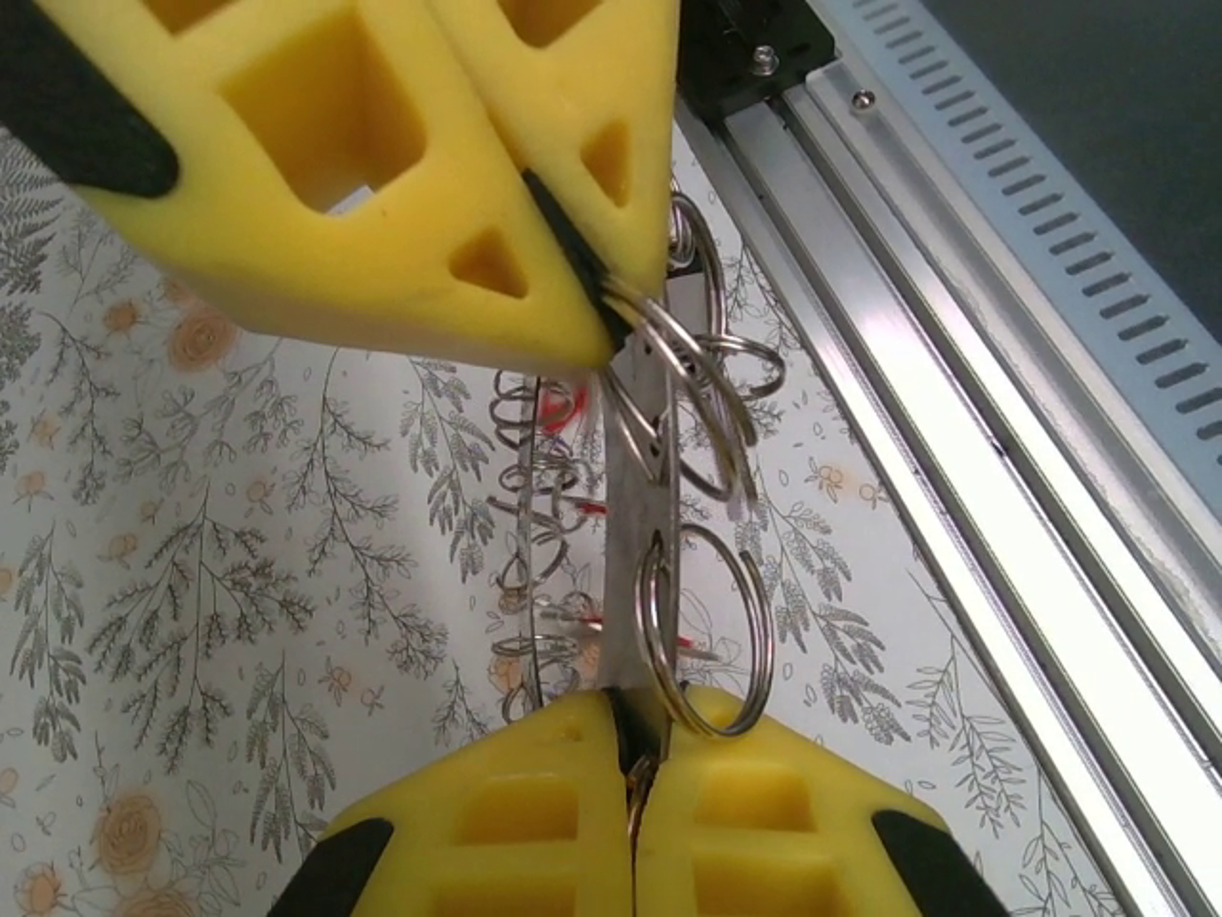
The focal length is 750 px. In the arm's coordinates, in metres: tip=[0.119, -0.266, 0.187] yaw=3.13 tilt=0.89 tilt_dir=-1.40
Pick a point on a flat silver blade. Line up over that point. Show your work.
Flat silver blade: at (640, 516)
Where the gripper would land: (747, 765)
Error right in the image ≈ 0.006 m (measured in the arm's xy plane; from this camera angle, the point appears left of the landing spot)
Error up in the image ≈ 0.022 m
Image right, in the arm's axes = (cos(yaw), sin(yaw)) = (cos(3.13), sin(3.13)) = (-1.000, 0.012)
Image up, in the arm's axes = (-sin(yaw), cos(yaw)) = (-0.012, -1.000)
Move = error right × image right + error up × image up = 0.006 × (-1.000, 0.012) + 0.022 × (-0.012, -1.000) = (-0.006, -0.022) m
Goal = tip + move = (0.119, -0.266) + (-0.006, -0.022) = (0.113, -0.288) m
Distance to move = √((-0.006)² + (-0.022)²) = 0.023 m
Lined up before the move (within 0.02 m)? 0.023 ≥ 0.02, so no
